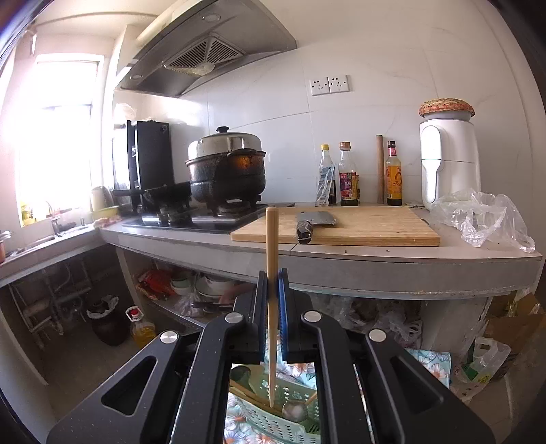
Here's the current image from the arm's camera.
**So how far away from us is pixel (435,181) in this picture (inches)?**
18.0 in.

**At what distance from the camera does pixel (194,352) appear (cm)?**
6.3 cm.

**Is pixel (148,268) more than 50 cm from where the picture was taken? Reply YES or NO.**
YES.

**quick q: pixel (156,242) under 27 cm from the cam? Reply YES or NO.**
NO.

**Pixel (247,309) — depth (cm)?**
8.6 cm.

